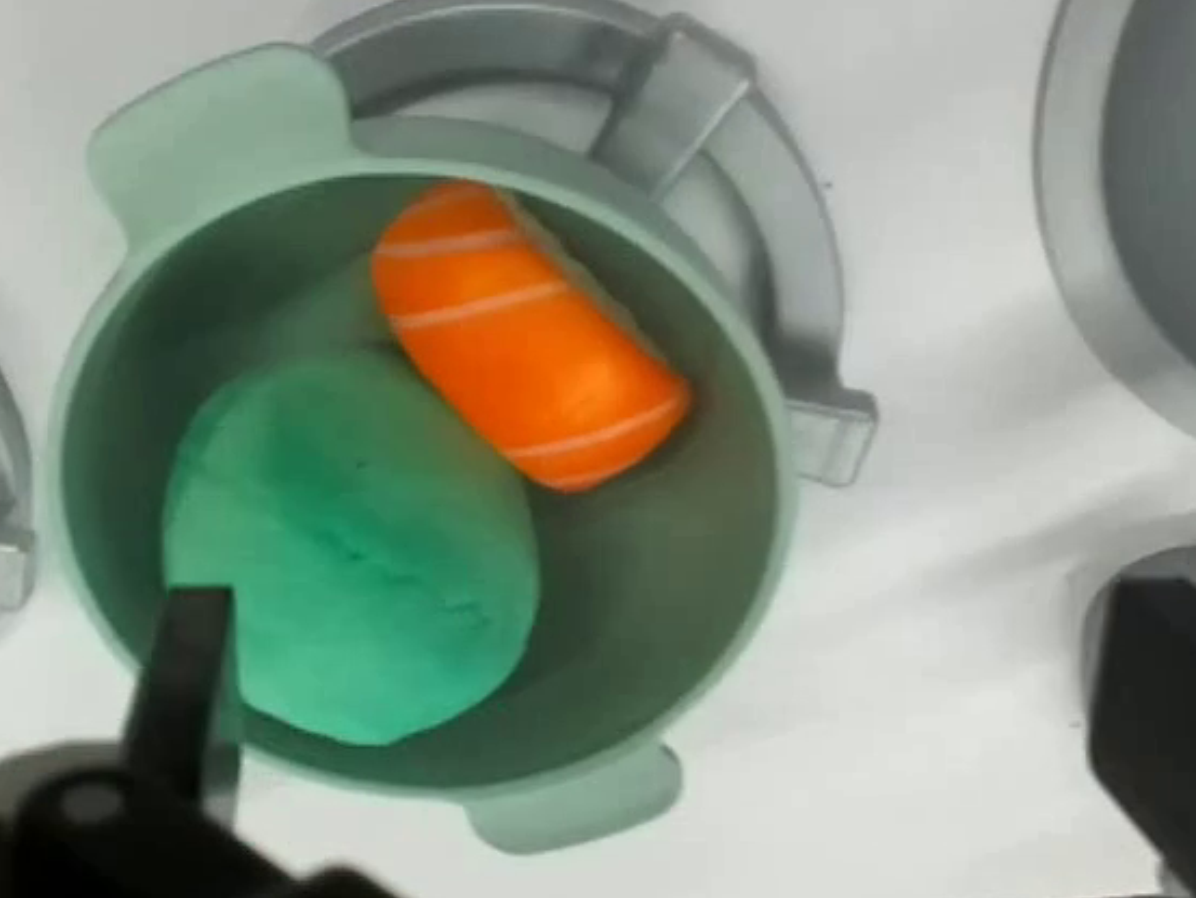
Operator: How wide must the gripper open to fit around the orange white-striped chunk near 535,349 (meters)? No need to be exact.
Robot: 0.03 meters.
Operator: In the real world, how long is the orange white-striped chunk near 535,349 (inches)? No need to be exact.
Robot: 2 inches.
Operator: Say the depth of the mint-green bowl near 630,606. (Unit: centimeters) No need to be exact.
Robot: 28 centimeters.
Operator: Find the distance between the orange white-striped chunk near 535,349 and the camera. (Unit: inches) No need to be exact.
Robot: 10 inches.
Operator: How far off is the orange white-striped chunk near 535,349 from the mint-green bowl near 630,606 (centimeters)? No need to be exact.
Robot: 6 centimeters.
